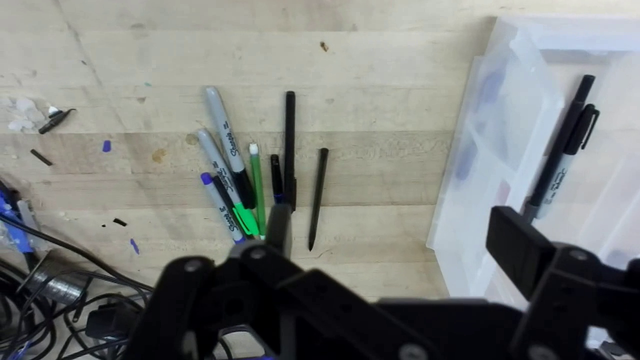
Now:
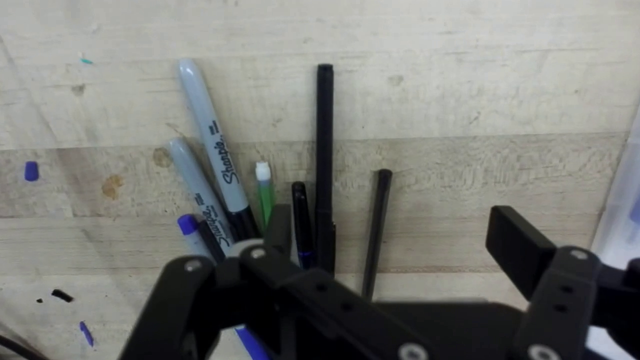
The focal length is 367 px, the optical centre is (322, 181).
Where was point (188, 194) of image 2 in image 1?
[206, 161]
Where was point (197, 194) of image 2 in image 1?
[214, 161]
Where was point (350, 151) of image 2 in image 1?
[304, 138]
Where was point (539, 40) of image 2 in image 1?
[406, 83]
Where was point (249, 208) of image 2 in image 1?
[245, 169]
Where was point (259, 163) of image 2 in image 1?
[251, 144]
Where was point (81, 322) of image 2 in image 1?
[131, 239]
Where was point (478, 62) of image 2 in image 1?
[374, 93]
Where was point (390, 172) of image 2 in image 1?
[327, 149]
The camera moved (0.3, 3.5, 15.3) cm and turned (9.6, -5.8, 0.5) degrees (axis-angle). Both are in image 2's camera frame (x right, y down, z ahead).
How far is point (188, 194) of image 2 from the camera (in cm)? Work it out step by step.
Same point in image 1: (206, 161)
Lens distortion: small
With the camera's turn undone = (206, 161) rotated by (-9.6, 5.8, -0.5) degrees = (245, 223)
Parallax in x = 245 - 188 = 57 px
Pixels from centre = 245 - 322 = -77 px
Depth = (focal length * move right - pixels from centre * move ahead) / parallax = (367 * 0.3 - (-77) * 15.3) / 57 = (110.1 - (-1178.1)) / 57 = 1288.2 / 57 = 22.6 cm
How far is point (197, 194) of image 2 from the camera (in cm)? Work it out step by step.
Same point in image 1: (214, 161)
Lens distortion: small
With the camera's turn undone = (214, 161) rotated by (-9.6, 5.8, -0.5) degrees = (253, 223)
Parallax in x = 253 - 197 = 56 px
Pixels from centre = 253 - 322 = -69 px
Depth = (focal length * move right - pixels from centre * move ahead) / parallax = (367 * 0.3 - (-69) * 15.3) / 56 = (110.1 - (-1055.7)) / 56 = 1165.8 / 56 = 20.8 cm
